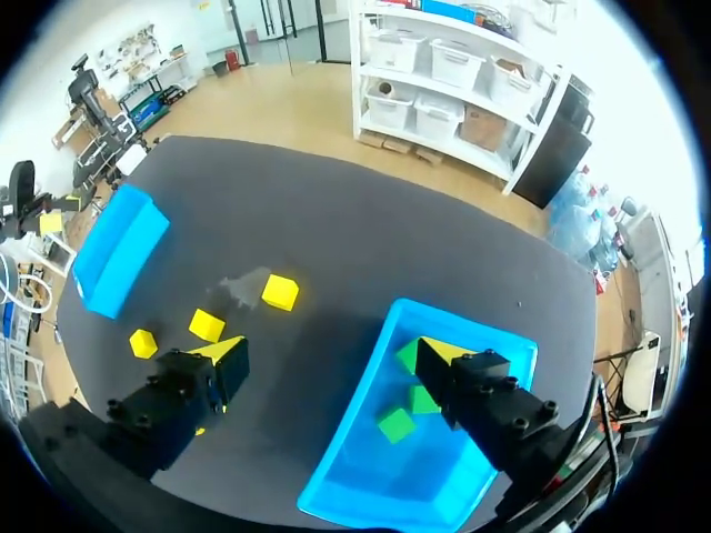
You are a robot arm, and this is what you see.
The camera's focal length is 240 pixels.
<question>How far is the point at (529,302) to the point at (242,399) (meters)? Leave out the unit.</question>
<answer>0.399</answer>
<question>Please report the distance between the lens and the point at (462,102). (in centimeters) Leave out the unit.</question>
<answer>104.5</answer>
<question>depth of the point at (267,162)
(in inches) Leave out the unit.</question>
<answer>15.4</answer>
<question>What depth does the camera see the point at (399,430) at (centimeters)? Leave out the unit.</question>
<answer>17.5</answer>
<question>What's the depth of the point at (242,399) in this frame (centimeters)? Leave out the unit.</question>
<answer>22.4</answer>
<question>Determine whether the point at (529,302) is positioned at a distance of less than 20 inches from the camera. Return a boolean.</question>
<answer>true</answer>
